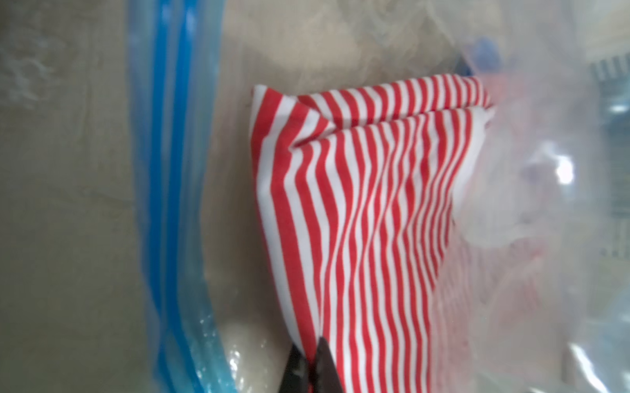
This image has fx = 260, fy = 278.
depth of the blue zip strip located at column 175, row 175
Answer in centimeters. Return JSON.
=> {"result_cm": 9.1}
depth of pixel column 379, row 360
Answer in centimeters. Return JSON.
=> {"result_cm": 14.2}
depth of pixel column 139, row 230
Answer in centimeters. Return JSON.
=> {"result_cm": 8.6}
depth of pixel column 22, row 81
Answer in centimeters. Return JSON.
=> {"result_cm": 6.9}
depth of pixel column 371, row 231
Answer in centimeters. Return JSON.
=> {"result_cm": 13.5}
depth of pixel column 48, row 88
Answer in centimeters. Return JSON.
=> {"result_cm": 7.2}
